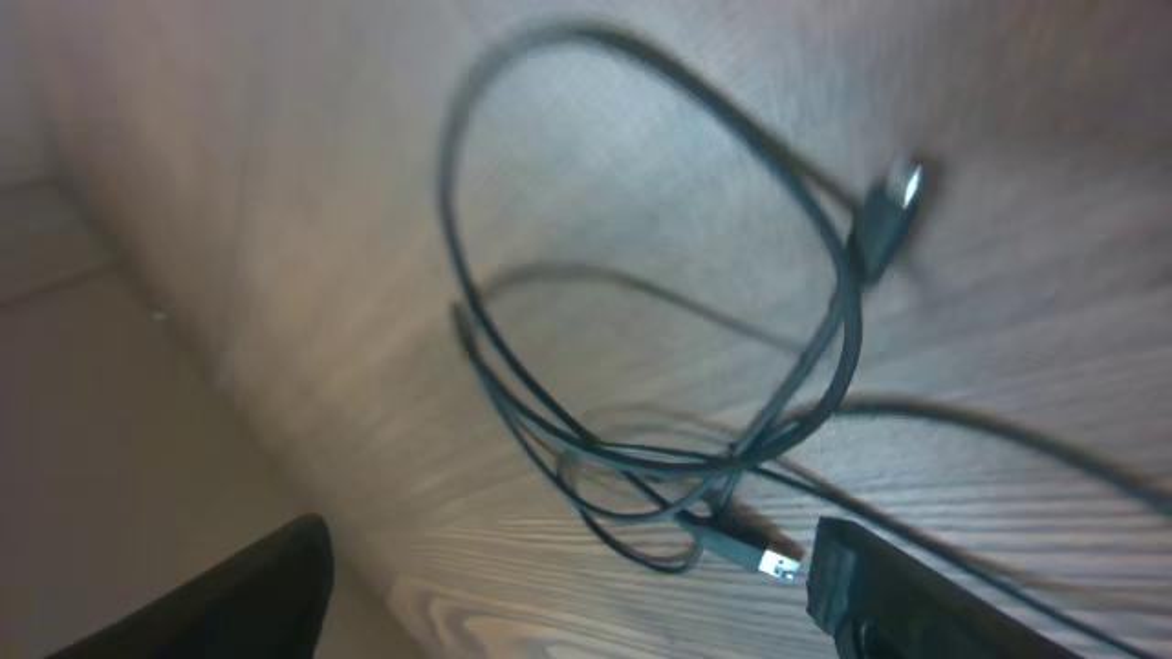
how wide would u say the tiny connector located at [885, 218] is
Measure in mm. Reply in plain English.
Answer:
The tiny connector located at [885, 218] measures 12 mm across.
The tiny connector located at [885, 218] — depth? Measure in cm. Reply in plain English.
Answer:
Along the camera's viewing axis, the tiny connector located at [885, 218] is 14.2 cm out.
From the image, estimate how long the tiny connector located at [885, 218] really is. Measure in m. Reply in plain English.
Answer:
The estimated length of the tiny connector located at [885, 218] is 0.029 m.
